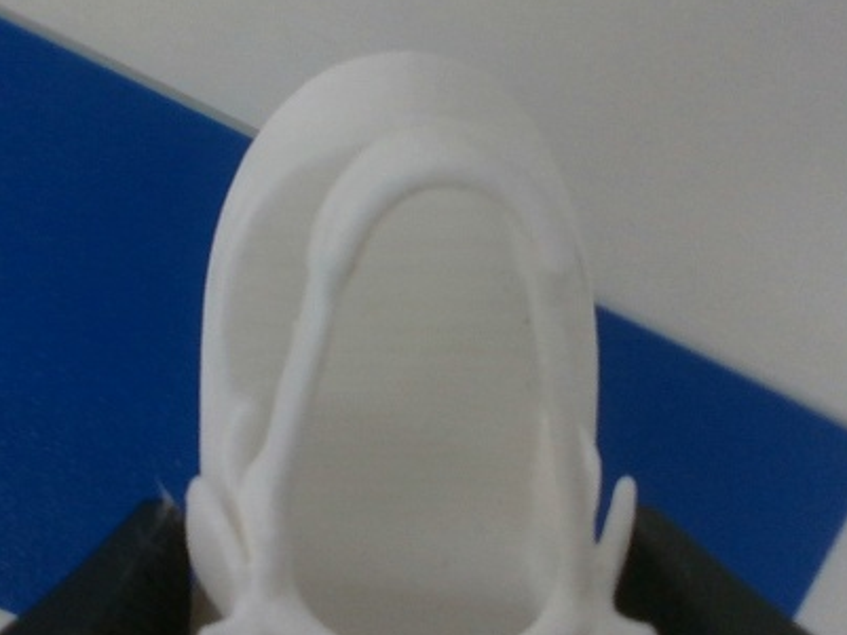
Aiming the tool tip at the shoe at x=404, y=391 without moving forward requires 0.1 in to the right and 0.7 in up.
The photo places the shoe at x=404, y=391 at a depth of 5.1 in.
